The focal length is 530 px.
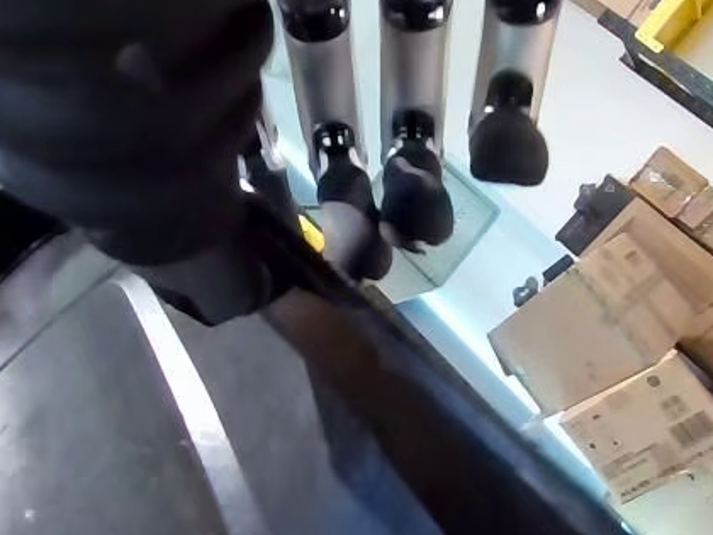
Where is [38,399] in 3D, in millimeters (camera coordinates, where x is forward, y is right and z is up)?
(153, -93, -39)

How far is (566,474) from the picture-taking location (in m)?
0.071

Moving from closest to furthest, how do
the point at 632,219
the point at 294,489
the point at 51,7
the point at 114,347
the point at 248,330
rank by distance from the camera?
the point at 51,7
the point at 294,489
the point at 248,330
the point at 114,347
the point at 632,219

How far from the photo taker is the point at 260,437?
0.331ft

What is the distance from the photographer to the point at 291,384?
102mm

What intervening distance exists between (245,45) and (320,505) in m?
0.069

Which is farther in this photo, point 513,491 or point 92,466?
point 92,466

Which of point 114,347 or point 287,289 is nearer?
point 287,289

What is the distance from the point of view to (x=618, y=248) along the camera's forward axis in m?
1.303

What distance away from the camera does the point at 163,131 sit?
63mm

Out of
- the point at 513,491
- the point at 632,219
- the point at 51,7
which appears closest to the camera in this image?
the point at 51,7

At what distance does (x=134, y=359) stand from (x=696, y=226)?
150.9cm

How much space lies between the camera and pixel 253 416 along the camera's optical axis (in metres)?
0.104

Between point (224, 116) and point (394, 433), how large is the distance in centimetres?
5.3

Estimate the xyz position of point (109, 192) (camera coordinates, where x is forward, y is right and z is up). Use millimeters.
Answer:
(69, -31, 9)

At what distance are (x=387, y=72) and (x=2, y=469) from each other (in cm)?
14.8

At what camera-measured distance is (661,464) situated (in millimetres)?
1260

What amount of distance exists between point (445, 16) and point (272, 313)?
0.082m

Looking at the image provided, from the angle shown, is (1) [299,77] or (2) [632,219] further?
(2) [632,219]

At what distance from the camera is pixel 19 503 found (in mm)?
131

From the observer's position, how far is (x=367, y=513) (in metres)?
0.080

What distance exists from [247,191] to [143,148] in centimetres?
4.4

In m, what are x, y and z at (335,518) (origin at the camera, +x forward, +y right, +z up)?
(0.083, -0.003, -0.041)
